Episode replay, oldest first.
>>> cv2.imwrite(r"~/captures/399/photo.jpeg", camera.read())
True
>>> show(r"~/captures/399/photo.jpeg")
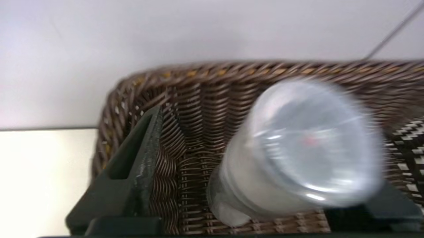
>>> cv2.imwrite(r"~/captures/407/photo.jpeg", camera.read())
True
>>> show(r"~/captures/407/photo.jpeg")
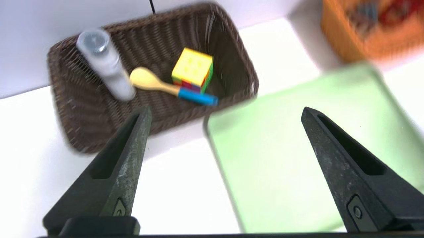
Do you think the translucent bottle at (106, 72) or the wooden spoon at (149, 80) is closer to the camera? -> The translucent bottle
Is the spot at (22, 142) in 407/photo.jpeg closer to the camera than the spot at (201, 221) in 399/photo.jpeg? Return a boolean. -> False
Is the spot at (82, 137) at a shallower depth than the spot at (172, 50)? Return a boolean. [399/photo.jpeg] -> False
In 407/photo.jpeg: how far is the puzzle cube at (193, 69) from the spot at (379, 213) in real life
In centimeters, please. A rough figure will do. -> 34 cm
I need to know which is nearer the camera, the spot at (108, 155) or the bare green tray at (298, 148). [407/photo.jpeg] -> The spot at (108, 155)
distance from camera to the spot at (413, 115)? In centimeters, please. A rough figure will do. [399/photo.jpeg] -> 20 cm
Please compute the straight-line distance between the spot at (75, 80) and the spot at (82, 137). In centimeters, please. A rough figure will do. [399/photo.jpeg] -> 9 cm
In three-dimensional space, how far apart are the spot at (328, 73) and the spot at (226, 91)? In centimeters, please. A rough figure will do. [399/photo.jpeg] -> 8 cm
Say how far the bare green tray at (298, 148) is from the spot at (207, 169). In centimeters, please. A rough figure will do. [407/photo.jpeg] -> 17 cm
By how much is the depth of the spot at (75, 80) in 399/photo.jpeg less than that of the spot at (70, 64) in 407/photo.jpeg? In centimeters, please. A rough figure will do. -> 18 cm
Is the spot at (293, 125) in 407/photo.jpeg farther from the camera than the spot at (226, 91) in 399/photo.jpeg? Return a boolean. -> True
